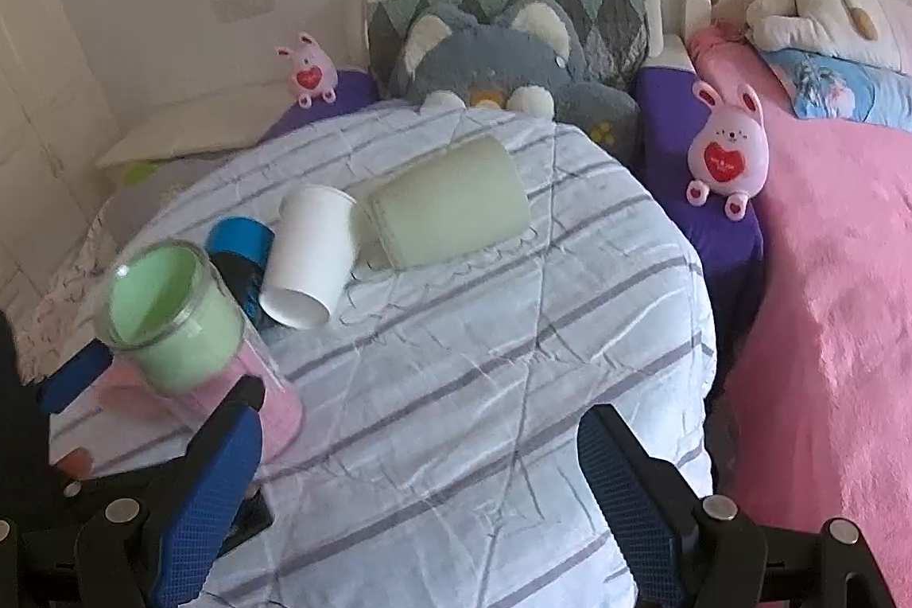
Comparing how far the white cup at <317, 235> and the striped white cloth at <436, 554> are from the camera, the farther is the white cup.
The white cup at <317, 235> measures 6.0 cm across.
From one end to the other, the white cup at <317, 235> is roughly 10.6 cm.
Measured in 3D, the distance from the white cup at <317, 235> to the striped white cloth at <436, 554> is 22.3 cm.
